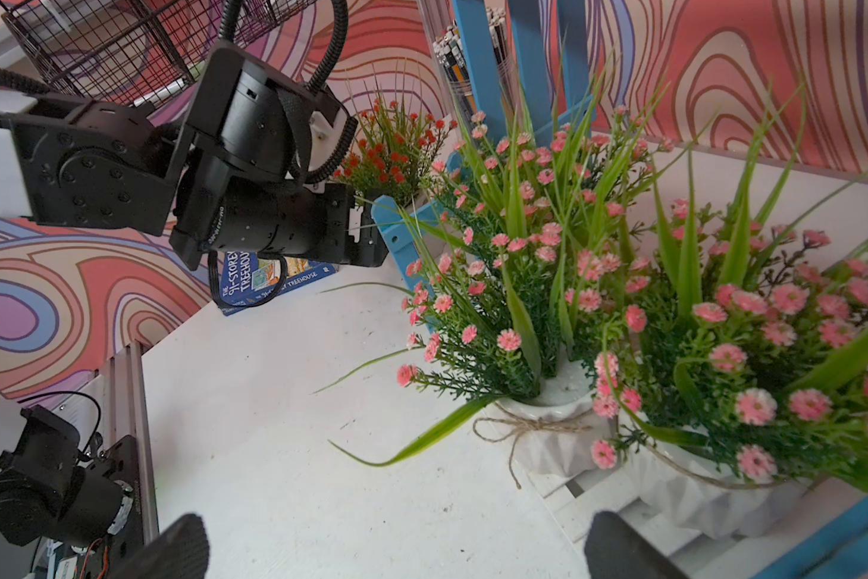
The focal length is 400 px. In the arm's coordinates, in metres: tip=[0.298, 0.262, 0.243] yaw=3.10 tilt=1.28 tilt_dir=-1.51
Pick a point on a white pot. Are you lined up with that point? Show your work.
White pot: at (703, 506)
Spot straight below the gripper: below the image
Gap right in the image ≈ 0.113 m
Gap up in the image ≈ 0.051 m
Image right, in the arm's axes = (cos(yaw), sin(yaw)) = (cos(3.10), sin(3.10)) = (-0.999, 0.042)
Image up, in the arm's axes = (-sin(yaw), cos(yaw)) = (-0.042, -0.999)
Move = gap right × image right + gap up × image up = 0.113 × (-0.999, 0.042) + 0.051 × (-0.042, -0.999) = (-0.115, -0.046) m
New position = tip + move = (0.298, 0.262) + (-0.115, -0.046) = (0.183, 0.216) m
Length of the move = √((-0.115)² + (-0.046)²) = 0.124 m
Lined up (within 0.02 m)? 0.124 ≥ 0.02, so no
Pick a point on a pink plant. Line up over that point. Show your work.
Pink plant: at (755, 404)
Spot straight below the gripper: below the image
Gap right in the image ≈ 0.107 m
Gap up in the image ≈ 0.042 m
Image right, in the arm's axes = (cos(yaw), sin(yaw)) = (cos(3.10), sin(3.10)) = (-0.999, 0.042)
Image up, in the arm's axes = (-sin(yaw), cos(yaw)) = (-0.042, -0.999)
Move = gap right × image right + gap up × image up = 0.107 × (-0.999, 0.042) + 0.042 × (-0.042, -0.999) = (-0.109, -0.037) m
New position = tip + move = (0.298, 0.262) + (-0.109, -0.037) = (0.189, 0.225) m
Length of the move = √((-0.109)² + (-0.037)²) = 0.115 m
Lined up before moving (within 0.02 m)? 0.115 ≥ 0.02, so no
